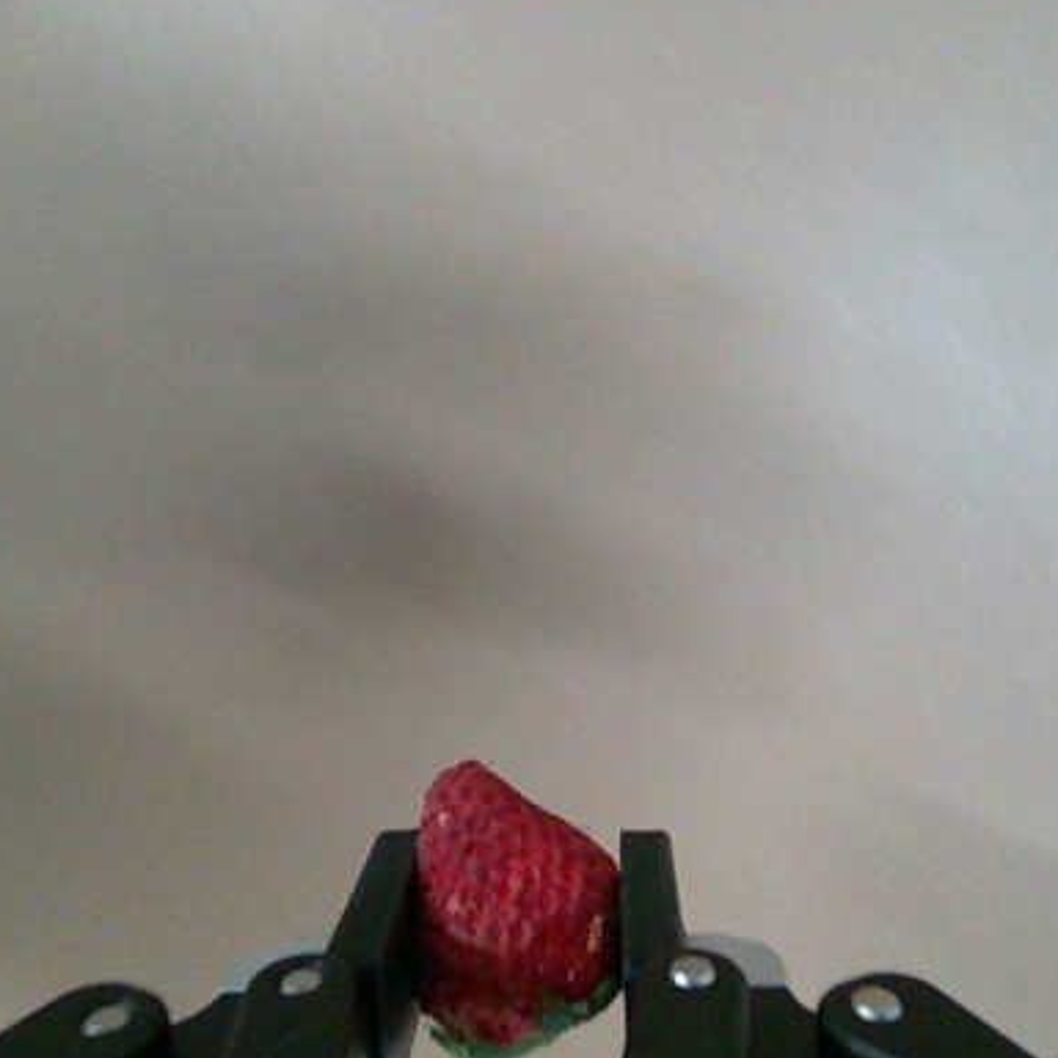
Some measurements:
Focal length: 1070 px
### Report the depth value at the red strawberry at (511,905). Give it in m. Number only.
0.133

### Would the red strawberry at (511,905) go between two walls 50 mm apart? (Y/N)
Y

